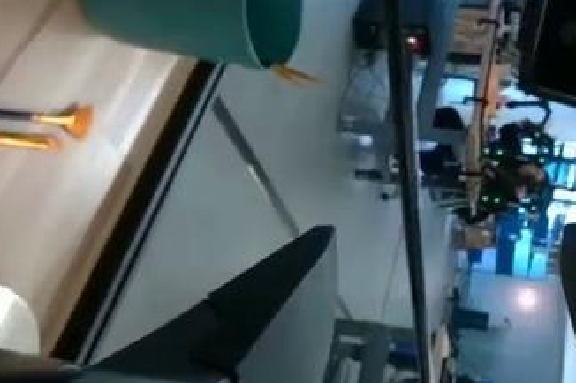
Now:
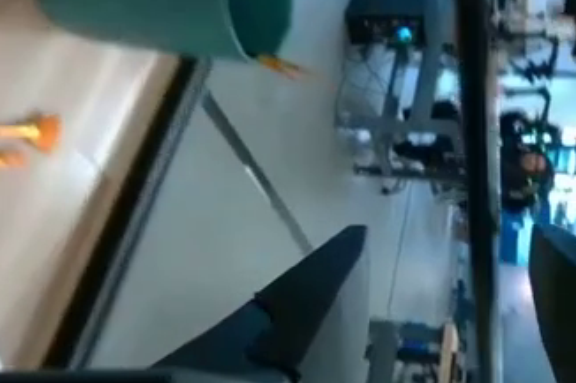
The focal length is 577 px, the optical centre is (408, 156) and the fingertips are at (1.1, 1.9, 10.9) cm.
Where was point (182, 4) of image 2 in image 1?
[205, 15]
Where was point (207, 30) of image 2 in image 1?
[226, 39]
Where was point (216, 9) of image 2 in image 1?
[235, 21]
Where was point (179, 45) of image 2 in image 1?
[200, 51]
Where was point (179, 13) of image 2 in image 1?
[202, 22]
